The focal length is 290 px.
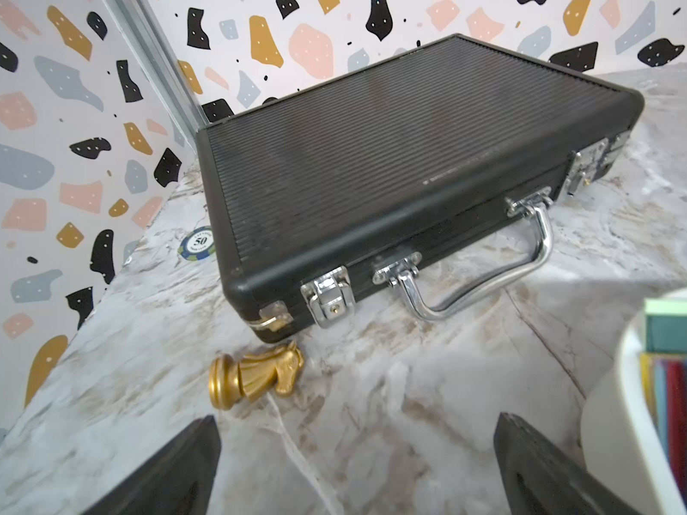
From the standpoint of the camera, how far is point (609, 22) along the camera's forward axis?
1.093 ft

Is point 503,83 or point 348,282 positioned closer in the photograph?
point 348,282

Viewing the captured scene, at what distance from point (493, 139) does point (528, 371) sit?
0.135 meters

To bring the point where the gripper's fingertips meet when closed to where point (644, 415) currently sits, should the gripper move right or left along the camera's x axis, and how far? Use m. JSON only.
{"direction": "right", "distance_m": 0.080}

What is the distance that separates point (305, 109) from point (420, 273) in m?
0.170

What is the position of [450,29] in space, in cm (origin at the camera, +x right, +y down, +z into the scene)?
(13.2, -26.2, 35.7)

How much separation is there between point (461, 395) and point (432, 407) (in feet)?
0.058

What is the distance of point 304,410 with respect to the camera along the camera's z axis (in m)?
0.167

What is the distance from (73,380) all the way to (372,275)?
226mm

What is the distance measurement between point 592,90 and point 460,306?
0.564 feet

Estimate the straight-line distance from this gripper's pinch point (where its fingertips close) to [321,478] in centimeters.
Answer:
7.5

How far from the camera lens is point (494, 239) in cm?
21.4

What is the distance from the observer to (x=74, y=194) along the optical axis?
31.6cm

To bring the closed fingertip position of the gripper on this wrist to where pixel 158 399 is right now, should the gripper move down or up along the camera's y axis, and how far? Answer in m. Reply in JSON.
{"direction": "down", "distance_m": 0.033}

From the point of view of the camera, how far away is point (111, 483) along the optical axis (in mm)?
164

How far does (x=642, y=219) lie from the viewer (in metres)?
0.202

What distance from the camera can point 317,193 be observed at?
182 millimetres

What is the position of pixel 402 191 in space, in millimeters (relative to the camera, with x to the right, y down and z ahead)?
(35, -36, 168)

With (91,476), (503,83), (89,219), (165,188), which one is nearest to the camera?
(91,476)

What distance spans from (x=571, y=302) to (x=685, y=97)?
0.292 meters

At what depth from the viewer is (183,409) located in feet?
0.599

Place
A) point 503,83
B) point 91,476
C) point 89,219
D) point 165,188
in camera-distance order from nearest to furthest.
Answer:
point 91,476 < point 503,83 < point 89,219 < point 165,188

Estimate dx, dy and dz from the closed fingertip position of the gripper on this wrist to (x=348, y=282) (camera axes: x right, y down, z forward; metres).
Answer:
(-0.001, -0.040, 0.077)

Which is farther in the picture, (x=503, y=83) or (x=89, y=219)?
(x=89, y=219)

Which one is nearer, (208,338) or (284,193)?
(284,193)

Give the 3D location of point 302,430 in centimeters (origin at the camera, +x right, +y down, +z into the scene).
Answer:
(-2.3, 9.1, 16.0)

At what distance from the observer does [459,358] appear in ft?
0.548
